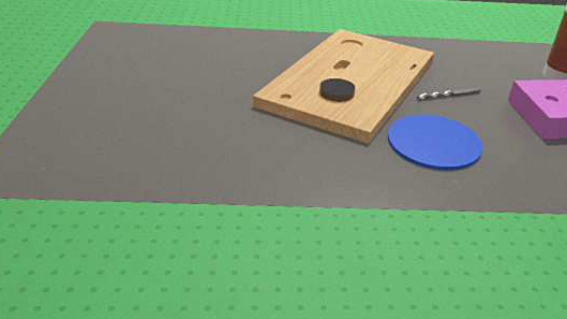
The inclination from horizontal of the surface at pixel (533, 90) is 1 deg.
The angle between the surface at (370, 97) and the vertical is 90 deg.
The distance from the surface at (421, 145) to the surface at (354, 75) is 5 in.
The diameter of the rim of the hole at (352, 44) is 1 in.
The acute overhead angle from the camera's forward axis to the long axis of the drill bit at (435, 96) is 72 deg.
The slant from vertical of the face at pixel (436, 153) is 90 deg.
